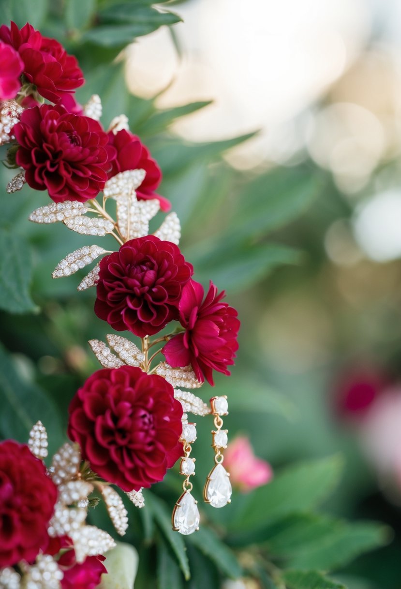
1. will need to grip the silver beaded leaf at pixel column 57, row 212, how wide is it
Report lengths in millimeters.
7 millimetres
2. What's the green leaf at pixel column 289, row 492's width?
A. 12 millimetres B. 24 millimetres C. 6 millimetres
B
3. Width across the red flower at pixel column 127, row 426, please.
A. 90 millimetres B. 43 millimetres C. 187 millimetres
B
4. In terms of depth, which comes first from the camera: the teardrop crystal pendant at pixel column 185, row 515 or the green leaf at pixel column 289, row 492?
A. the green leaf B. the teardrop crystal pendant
B
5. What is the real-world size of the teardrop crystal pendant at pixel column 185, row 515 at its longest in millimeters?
17 millimetres
